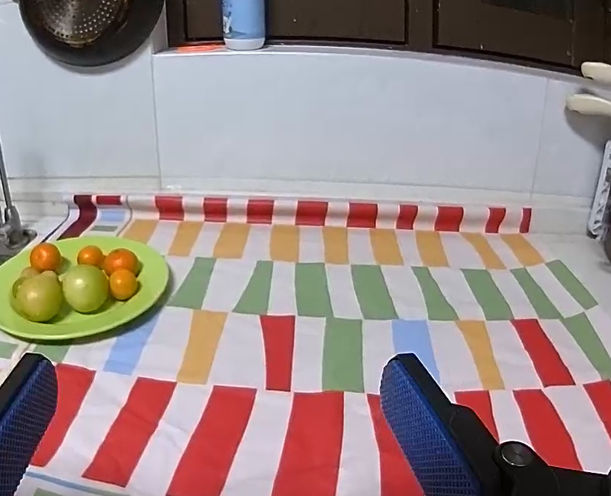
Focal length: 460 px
<question>How far is the cloth at (363,349) from where the picture was taken (cm)? Round it. Number only.</question>
<answer>43</answer>
<question>How far is the spot at pixel (247,437) from where the picture was taken (cm)? Round it. Number only.</question>
<answer>33</answer>
<question>How far is the spot at pixel (588,338) from where the picture was taken (cm)? Round it. Number only.</question>
<answer>44</answer>
<question>How far is the spot at pixel (384,184) from where the picture was taken (cm)? Round it. Number only.</question>
<answer>67</answer>
<question>How far is the spot at pixel (70,442) from where the picture was taken (cm)? Round it. Number only.</question>
<answer>30</answer>
<question>How far is the spot at pixel (581,160) from where the picture was taken (cm)? Round it. Number only.</question>
<answer>66</answer>
